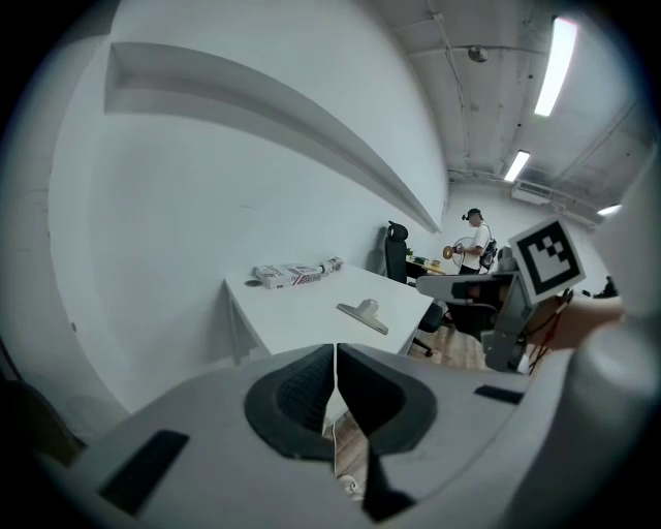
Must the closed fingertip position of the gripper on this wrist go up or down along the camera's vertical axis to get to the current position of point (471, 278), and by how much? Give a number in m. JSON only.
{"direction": "up", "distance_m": 0.037}

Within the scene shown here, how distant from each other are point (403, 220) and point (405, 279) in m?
0.765

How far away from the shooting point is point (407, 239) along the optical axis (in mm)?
2087

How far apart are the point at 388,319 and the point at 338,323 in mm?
175

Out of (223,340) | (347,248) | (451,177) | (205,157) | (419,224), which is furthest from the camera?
(451,177)

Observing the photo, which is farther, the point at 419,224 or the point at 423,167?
the point at 419,224

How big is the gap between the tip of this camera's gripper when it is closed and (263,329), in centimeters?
29.8

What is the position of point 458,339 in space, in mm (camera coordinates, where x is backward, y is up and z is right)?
(-1572, -974, 1634)

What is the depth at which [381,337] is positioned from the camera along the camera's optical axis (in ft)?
1.230

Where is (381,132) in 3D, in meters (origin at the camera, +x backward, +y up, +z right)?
(-0.783, 0.829, 0.314)

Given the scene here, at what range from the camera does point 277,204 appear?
647mm

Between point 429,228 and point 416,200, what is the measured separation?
6.157ft

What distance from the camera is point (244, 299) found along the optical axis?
44.4cm

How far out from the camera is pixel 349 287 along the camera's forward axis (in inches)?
27.41

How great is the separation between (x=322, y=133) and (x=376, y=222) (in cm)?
84.4

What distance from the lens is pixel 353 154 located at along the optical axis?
2.851 feet

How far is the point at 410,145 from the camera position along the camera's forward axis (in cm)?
114.2

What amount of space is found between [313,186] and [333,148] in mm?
277

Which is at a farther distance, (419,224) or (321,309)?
(419,224)

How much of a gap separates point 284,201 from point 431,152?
230.9 cm

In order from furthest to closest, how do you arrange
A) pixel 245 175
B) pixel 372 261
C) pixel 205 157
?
pixel 372 261
pixel 245 175
pixel 205 157

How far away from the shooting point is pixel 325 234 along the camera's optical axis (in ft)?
2.997

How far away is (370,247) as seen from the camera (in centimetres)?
134.4

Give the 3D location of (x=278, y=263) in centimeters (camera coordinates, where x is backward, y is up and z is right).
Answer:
(-73.3, 0.2, -25.9)

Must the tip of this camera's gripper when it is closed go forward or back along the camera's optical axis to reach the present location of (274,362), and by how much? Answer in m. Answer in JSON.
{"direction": "back", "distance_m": 0.031}

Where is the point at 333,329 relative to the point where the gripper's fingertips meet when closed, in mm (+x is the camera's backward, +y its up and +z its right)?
(-274, -114, -4)
